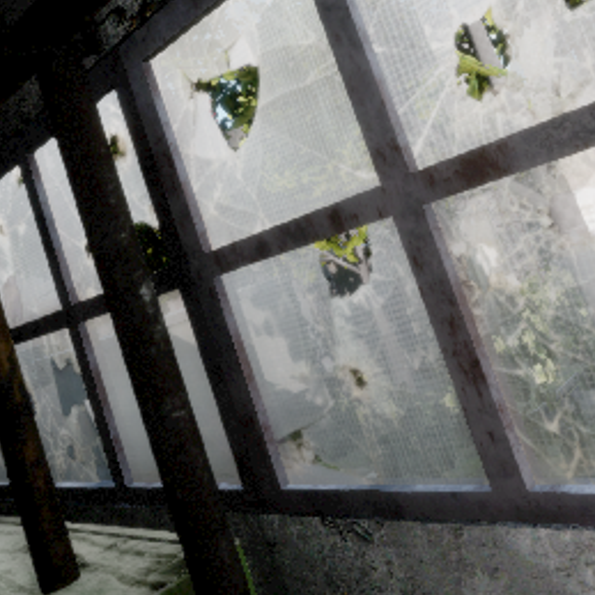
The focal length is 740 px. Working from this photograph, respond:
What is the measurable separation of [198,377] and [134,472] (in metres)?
9.83

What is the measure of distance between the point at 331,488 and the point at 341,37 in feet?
6.55

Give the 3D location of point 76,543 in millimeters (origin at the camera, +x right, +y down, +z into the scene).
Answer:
(-838, 895, 2855)

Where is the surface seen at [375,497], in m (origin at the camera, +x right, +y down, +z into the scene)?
(0.31, 0.81, 3.34)

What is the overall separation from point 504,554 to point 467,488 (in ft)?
0.81

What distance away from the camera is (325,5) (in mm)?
2772

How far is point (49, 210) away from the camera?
15.5 ft

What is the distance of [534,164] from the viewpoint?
2.43 metres

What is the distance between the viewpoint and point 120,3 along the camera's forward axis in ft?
11.6

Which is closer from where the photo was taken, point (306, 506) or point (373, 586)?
point (373, 586)

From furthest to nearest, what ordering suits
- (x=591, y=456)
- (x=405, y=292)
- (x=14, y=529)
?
(x=405, y=292)
(x=591, y=456)
(x=14, y=529)

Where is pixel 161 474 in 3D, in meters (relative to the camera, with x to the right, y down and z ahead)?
(-0.32, 0.40, 1.77)

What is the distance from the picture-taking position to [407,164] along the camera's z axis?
275 cm

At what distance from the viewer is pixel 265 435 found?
3741mm

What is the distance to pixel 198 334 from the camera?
388 cm

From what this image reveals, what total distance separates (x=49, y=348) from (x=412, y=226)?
48.9 ft

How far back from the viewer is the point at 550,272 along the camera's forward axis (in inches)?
1142

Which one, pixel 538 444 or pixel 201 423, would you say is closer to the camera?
pixel 538 444

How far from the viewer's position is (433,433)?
13.5 m

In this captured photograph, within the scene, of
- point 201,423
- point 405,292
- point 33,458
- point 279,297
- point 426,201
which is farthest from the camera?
point 405,292

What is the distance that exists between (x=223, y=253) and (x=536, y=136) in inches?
65.3

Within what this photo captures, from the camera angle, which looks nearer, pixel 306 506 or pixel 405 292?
pixel 306 506

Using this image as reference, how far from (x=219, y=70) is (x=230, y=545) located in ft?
22.9
